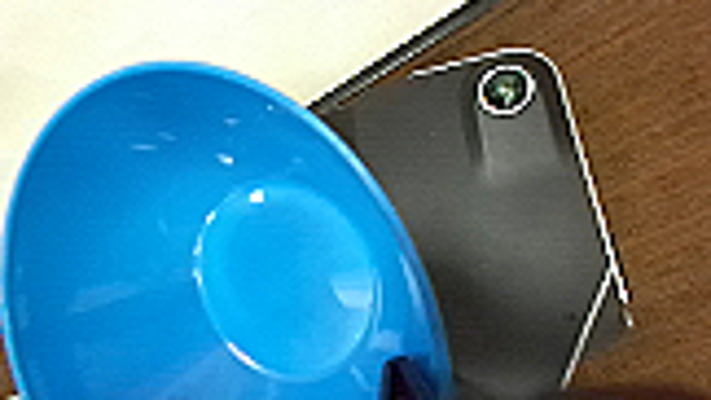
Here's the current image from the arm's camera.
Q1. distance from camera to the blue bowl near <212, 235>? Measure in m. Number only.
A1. 0.201

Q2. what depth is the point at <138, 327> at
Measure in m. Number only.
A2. 0.186

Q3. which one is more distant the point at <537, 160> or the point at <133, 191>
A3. point at <537, 160>

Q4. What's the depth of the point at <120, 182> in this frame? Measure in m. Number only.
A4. 0.179

